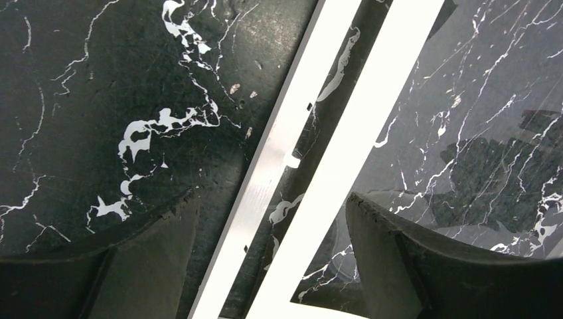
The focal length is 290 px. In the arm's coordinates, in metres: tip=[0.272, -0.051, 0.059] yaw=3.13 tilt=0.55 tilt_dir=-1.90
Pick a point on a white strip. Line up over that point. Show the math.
White strip: pixel (402, 36)
Spot straight below the gripper: (262, 172)
Error right in the picture ~ 0.088 m
Error up in the picture ~ 0.080 m
Picture right, in the arm's axes = (cos(yaw), sin(yaw)) = (cos(3.13), sin(3.13)) = (-1.000, 0.012)
Picture up, in the arm's axes = (-sin(yaw), cos(yaw)) = (-0.012, -1.000)
Move = error right * picture right + error up * picture up = 0.088 * (-1.000, 0.012) + 0.080 * (-0.012, -1.000) = (-0.089, -0.079) m
Target = tip + move = (0.272, -0.051) + (-0.089, -0.079) = (0.183, -0.130) m
Length of the move = sqrt((-0.089)**2 + (-0.079)**2) = 0.119 m
Already lined up (within 0.02 m)? 0.119 >= 0.02, so no
